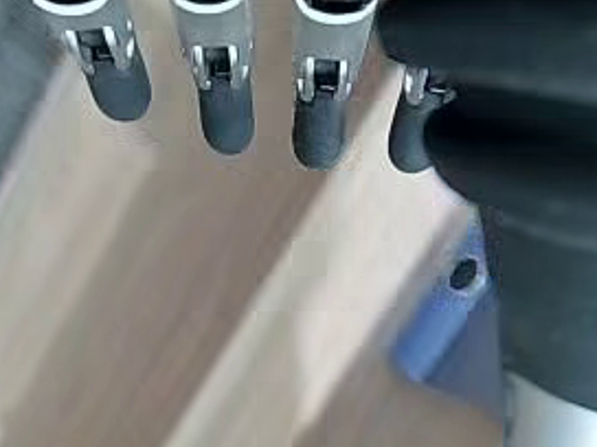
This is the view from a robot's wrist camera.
How far back from the lens is point (516, 9)? -> That's 2.2 inches.
Seen from the camera, which is farther off, point (53, 163) or point (216, 373)? -> Point (53, 163) lies farther out.
Calculate the distance from point (233, 64) to point (516, 9). -> That's roughly 4.9 inches.
Is it the case that point (530, 356) is closer to the camera than point (233, 64)? Reply YES or NO. -> YES
Which is more close to camera, point (462, 110) or point (481, 347)? -> Point (462, 110), I think.
